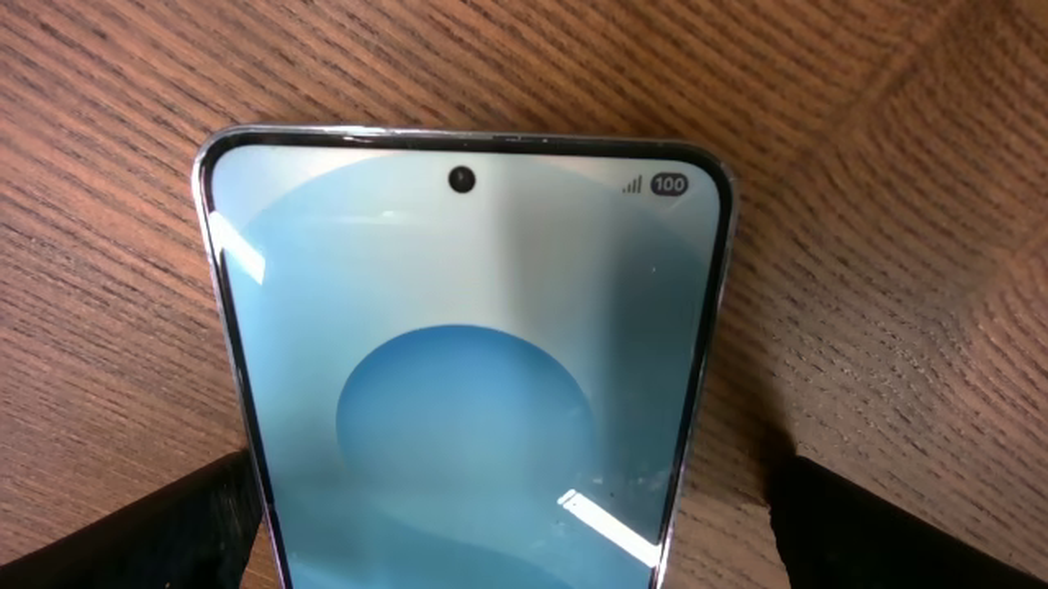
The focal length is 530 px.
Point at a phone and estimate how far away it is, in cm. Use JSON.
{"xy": [467, 275], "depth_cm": 7.8}
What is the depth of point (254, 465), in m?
0.093
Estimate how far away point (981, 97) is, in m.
0.072
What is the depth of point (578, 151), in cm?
7.2
